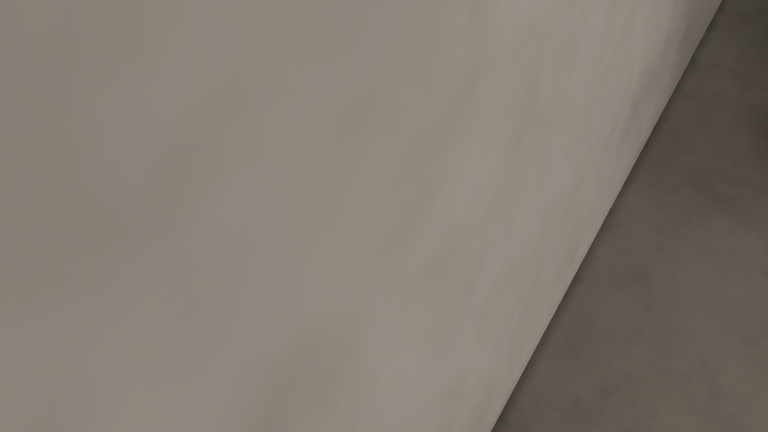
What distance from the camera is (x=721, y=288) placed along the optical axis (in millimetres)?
2432

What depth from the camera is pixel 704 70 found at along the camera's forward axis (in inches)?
125.02

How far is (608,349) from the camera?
2352mm

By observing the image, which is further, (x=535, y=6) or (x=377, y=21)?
(x=535, y=6)

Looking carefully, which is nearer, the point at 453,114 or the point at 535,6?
the point at 453,114

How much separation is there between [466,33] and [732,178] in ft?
7.088

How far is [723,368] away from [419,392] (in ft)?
4.426

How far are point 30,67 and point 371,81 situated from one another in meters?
0.459

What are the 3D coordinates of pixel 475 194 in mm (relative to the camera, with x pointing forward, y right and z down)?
(1326, 185, -44)

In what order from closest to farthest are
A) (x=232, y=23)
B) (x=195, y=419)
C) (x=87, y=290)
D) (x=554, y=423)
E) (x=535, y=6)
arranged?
(x=87, y=290)
(x=232, y=23)
(x=195, y=419)
(x=535, y=6)
(x=554, y=423)

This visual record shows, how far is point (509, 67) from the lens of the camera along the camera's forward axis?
4.094 ft

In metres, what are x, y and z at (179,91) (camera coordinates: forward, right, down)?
(0.592, -0.185, -0.113)

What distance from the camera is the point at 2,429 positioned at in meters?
0.554

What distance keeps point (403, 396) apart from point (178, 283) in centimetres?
80.2

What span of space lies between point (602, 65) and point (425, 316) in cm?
96.5

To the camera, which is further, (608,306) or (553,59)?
(608,306)

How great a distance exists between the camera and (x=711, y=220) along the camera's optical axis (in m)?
2.627

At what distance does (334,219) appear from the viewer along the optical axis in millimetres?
895

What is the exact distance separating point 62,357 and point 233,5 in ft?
1.164

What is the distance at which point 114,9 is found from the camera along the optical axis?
0.510 metres

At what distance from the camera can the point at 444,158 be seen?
1.136 m

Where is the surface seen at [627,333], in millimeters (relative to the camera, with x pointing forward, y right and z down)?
(2380, 885, 427)

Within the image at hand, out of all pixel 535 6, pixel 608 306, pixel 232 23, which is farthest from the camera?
pixel 608 306
